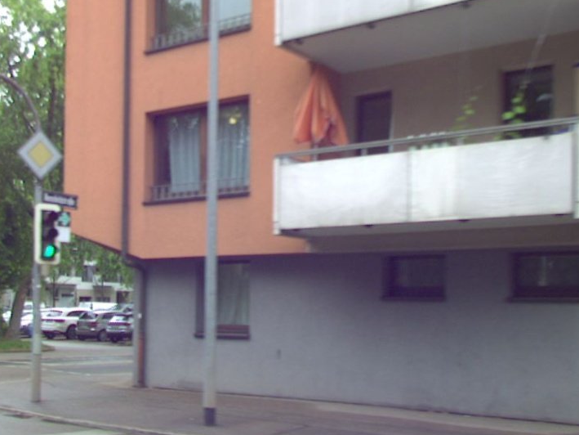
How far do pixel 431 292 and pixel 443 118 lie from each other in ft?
8.63

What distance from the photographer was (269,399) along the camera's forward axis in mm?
13522

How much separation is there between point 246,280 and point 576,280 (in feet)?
18.5

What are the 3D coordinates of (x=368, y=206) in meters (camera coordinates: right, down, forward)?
(1.05, -0.13, 11.39)

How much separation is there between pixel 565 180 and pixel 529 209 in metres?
0.51

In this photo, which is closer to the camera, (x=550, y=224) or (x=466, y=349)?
(x=550, y=224)

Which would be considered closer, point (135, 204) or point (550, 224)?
point (550, 224)

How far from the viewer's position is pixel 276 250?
13.3 metres

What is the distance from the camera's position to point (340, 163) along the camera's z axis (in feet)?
38.2

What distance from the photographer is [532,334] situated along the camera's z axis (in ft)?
37.6

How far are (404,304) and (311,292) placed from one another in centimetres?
160

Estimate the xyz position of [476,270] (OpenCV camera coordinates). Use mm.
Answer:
(2623, 743, 11919)

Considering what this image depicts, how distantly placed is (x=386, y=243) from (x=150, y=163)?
5088 millimetres

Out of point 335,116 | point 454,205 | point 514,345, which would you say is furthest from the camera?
point 335,116

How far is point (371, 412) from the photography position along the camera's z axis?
12011mm

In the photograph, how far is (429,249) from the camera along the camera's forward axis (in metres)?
12.2

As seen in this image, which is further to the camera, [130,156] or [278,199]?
[130,156]

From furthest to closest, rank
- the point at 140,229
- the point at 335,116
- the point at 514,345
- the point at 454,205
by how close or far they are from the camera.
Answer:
the point at 140,229 > the point at 335,116 > the point at 514,345 > the point at 454,205

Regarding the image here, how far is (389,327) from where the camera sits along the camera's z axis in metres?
12.5

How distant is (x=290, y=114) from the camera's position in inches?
526

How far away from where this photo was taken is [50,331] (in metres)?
41.3

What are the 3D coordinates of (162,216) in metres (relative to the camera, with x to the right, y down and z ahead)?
(-2.31, -0.02, 14.60)

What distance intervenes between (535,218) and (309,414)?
4055 mm
